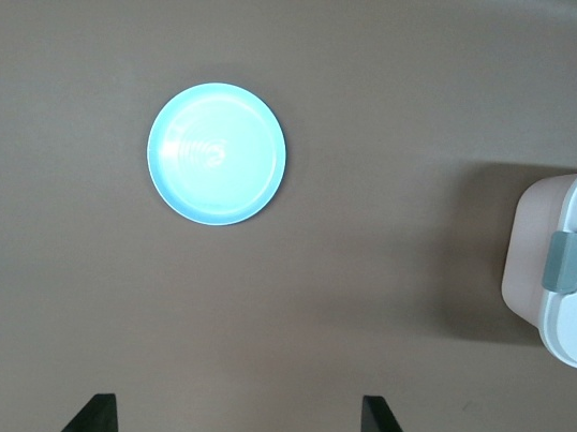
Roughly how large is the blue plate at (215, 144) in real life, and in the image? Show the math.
True size ≈ 18.5 cm
Opposite edges: (216, 84), (216, 224)
Size in the image = 224 - 84 = 140 px
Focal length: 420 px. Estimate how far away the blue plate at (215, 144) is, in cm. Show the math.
Distance = focal length × true size / size in the image = 420 × 18.5 / 140 = 55.5 cm
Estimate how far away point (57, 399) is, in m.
0.64
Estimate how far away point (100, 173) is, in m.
0.58
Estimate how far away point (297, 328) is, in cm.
61.5
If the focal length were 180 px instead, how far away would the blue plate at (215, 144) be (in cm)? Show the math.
Distance = focal length × true size / size in the image = 180 × 18.5 / 140 = 23.8 cm
